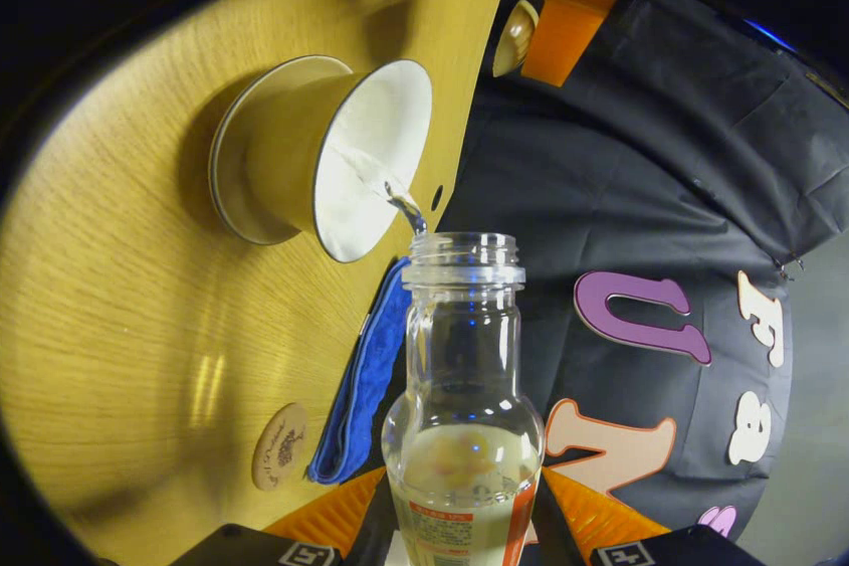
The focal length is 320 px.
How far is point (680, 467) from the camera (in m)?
0.581
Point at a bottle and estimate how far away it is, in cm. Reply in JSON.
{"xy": [463, 441], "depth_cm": 9.1}
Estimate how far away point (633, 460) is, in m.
0.564
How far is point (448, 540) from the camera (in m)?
0.088
